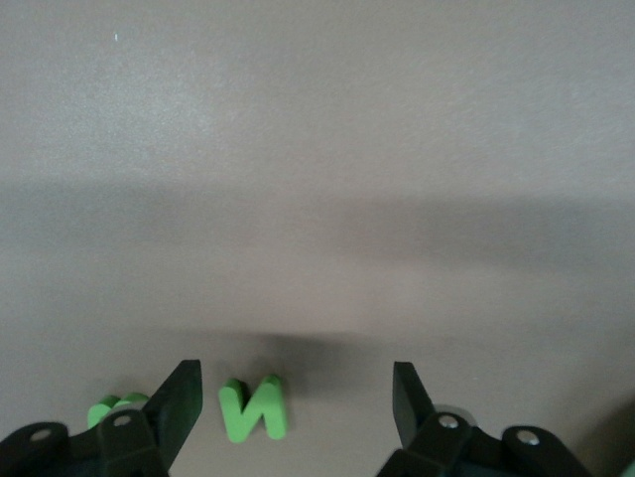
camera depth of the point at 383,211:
17.6 cm
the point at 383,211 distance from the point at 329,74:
6.4 cm
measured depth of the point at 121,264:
18.7 cm
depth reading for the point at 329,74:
16.5 cm
